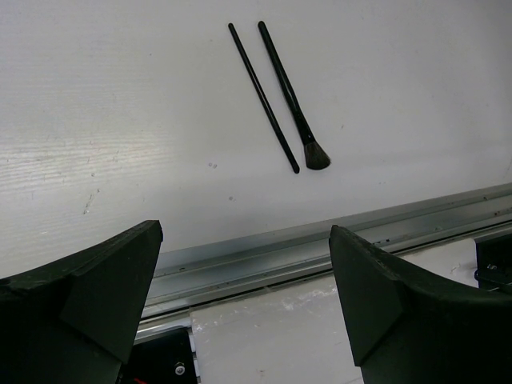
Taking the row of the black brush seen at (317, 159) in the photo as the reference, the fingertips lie below it.
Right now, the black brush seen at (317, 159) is 232 millimeters from the gripper tips.
